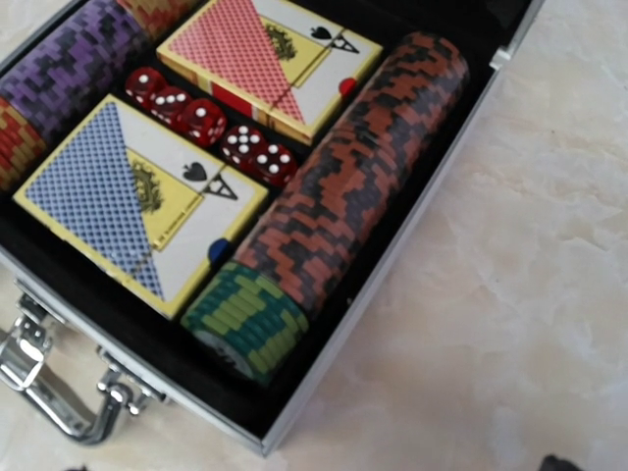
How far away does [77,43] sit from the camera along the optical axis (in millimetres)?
205

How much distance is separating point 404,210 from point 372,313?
0.047 meters

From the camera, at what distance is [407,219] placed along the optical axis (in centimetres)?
19.3

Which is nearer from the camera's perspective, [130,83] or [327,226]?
[327,226]

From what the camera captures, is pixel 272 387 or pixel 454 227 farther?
pixel 454 227

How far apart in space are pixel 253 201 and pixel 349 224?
4.3 centimetres

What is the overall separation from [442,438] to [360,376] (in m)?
0.043

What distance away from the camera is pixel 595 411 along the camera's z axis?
200mm

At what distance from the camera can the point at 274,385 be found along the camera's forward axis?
0.557 ft

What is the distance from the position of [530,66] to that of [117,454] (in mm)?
294

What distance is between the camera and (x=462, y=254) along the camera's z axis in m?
0.225

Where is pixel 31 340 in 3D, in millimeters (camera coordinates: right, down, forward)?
(-109, 41, 180)

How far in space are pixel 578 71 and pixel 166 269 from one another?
0.261 metres

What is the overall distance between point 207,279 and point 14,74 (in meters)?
0.127

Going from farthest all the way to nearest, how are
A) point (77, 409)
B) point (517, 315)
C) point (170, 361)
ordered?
point (517, 315), point (77, 409), point (170, 361)

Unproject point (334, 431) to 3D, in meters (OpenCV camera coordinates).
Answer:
(0.010, 0.078, 0.193)

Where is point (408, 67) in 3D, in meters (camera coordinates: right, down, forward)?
(0.043, -0.073, 0.208)

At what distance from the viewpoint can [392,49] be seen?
234 mm

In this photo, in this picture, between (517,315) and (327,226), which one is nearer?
(327,226)

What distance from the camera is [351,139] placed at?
0.630ft

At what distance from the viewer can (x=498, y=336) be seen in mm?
211

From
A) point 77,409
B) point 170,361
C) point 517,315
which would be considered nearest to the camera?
point 170,361

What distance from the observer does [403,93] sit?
0.201m
